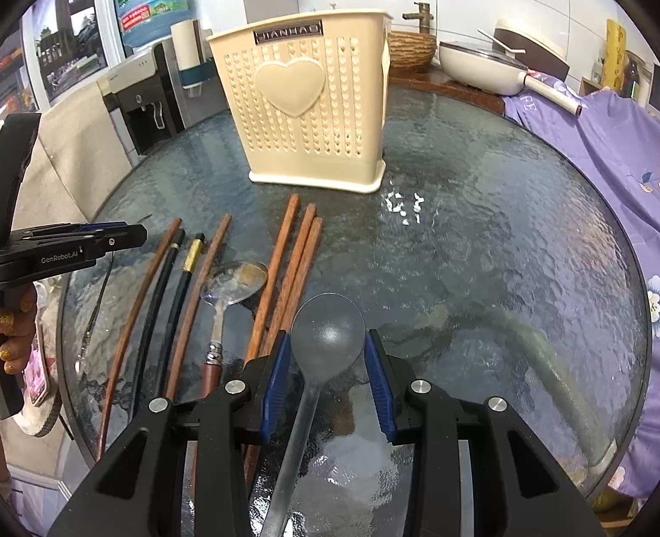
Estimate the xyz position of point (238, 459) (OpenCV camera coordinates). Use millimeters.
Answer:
(-22, 47, 49)

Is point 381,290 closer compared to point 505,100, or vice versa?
point 381,290

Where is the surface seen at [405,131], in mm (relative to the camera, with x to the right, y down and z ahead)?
(105, -188, 318)

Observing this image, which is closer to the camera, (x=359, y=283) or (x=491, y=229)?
(x=359, y=283)

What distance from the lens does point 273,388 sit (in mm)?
78

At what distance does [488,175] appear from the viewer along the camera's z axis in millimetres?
245

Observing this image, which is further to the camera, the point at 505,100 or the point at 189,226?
the point at 505,100

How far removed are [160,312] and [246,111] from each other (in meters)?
0.178

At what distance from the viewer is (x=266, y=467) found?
0.102 m

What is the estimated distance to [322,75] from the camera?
0.149m

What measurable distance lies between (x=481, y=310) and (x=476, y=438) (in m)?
0.108

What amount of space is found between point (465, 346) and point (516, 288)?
0.219ft

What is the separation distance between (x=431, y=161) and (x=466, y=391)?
23.7cm

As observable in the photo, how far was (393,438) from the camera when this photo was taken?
0.205 ft

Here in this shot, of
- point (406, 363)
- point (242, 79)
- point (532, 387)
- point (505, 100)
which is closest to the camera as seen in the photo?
point (406, 363)

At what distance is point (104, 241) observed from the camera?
0.446ft

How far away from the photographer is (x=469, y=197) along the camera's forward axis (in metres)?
0.219

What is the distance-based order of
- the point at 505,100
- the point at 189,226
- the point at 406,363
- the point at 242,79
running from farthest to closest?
the point at 505,100
the point at 189,226
the point at 242,79
the point at 406,363

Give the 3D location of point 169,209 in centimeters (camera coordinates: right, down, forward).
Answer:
(-17.5, -6.4, 24.4)

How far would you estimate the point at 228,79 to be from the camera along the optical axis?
6.51 inches

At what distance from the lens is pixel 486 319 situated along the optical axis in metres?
0.145

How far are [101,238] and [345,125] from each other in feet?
0.658

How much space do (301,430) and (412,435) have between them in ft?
0.241
